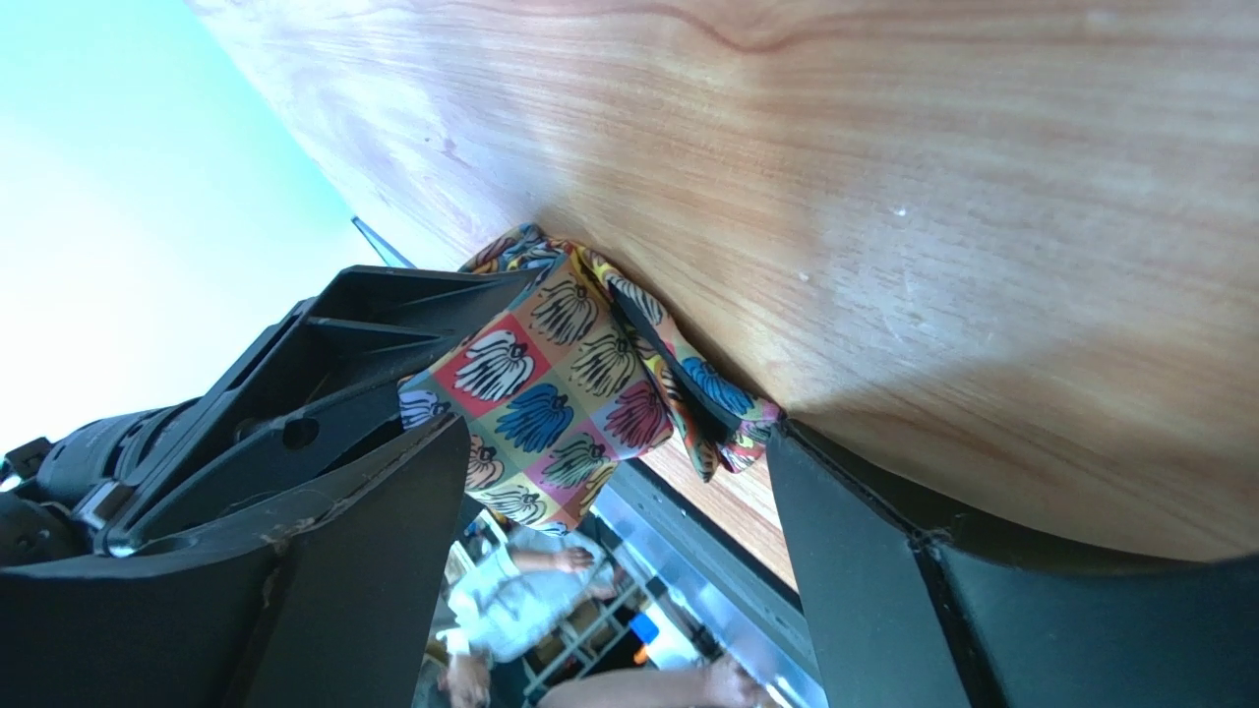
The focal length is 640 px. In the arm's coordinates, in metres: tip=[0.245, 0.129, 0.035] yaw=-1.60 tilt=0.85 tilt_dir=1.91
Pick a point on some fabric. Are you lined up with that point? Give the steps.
Fabric: pixel (562, 384)
Where the gripper would land if lowered vertically: (686, 364)
Offset right in the image ≈ -0.021 m
Offset up in the image ≈ -0.010 m
Image right, in the arm's axes = (cos(yaw), sin(yaw)) = (cos(-1.60), sin(-1.60)) = (-0.029, -1.000)
Image up, in the arm's axes = (-sin(yaw), cos(yaw)) = (1.000, -0.029)
Move = offset right · image right + offset up · image up = -0.021 · (-0.029, -1.000) + (-0.010) · (1.000, -0.029) = (-0.009, 0.021) m
Target = tip + move = (0.245, 0.129) + (-0.009, 0.021) = (0.236, 0.150) m
Length of the move = √((-0.009)² + 0.021²) = 0.023 m
Lined up (within 0.02 m)? 0.023 ≥ 0.02, so no
